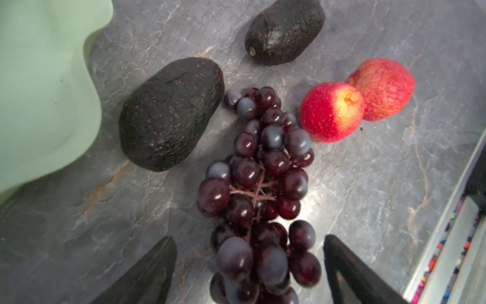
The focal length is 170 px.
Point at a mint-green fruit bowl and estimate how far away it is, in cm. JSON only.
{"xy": [49, 99], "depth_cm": 13.2}
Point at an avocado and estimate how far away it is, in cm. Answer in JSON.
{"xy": [167, 111], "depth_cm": 10.7}
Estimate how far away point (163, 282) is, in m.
0.083
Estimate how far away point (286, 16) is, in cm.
14.8
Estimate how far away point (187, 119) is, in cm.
11.3
